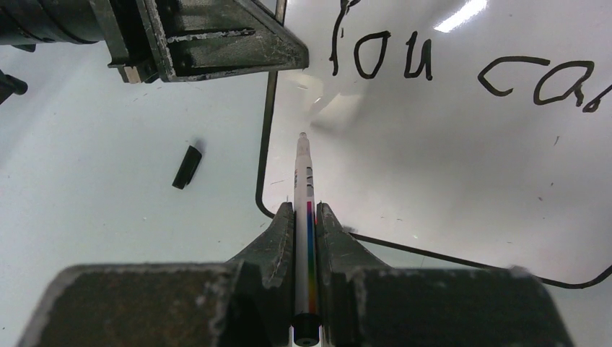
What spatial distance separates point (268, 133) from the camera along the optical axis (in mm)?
224

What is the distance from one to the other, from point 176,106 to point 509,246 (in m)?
0.330

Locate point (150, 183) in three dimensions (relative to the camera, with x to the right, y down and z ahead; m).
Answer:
(-0.151, 0.008, 0.295)

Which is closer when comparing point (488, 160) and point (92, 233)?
point (488, 160)

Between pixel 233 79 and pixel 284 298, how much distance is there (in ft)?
0.941

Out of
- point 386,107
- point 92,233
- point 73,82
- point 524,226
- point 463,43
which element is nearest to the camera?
point 463,43

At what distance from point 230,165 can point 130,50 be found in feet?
0.502

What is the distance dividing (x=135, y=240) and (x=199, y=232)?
5.9 cm

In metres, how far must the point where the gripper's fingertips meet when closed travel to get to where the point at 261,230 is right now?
0.149

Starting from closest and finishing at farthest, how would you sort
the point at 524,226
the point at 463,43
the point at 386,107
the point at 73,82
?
1. the point at 463,43
2. the point at 386,107
3. the point at 524,226
4. the point at 73,82

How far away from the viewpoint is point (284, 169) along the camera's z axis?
0.240m

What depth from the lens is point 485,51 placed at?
0.573 ft

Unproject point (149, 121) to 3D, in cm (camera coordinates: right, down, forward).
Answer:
(-16.0, -5.3, 31.0)

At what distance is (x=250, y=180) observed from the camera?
29.9 cm

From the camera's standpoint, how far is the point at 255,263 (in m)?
0.079

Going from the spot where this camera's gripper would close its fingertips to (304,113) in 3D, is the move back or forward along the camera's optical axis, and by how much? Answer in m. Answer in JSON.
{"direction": "forward", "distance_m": 0.062}

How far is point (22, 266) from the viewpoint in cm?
27.4

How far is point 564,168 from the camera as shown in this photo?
205mm

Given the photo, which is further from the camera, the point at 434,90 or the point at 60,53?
the point at 60,53

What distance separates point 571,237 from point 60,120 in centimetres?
46.6

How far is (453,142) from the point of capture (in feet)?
0.678

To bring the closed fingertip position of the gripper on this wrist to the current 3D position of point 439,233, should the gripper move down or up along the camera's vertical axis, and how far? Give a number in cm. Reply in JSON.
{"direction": "down", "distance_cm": 3.1}

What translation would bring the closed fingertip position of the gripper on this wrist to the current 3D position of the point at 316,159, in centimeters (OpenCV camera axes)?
(0.6, -2.8, 8.1)

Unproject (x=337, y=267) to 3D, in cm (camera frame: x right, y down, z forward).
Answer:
(0.7, 2.2, 7.6)

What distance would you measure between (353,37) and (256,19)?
56 mm

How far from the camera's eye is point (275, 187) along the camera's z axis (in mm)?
251

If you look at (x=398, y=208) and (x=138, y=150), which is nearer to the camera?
(x=398, y=208)
